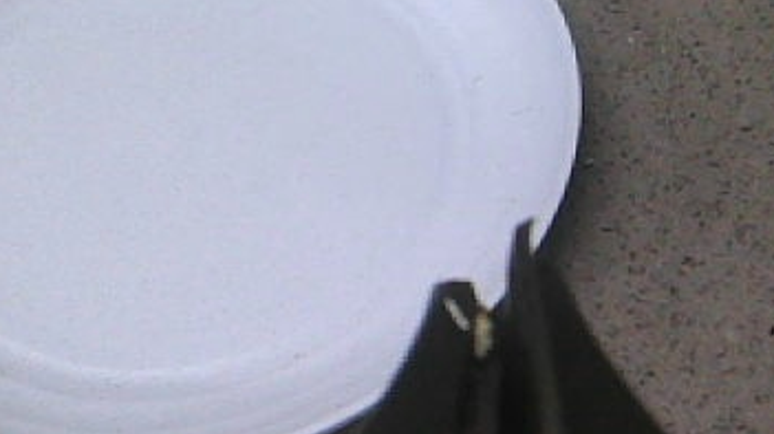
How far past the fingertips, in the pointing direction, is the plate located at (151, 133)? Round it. 8 in
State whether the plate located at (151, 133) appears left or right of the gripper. Left
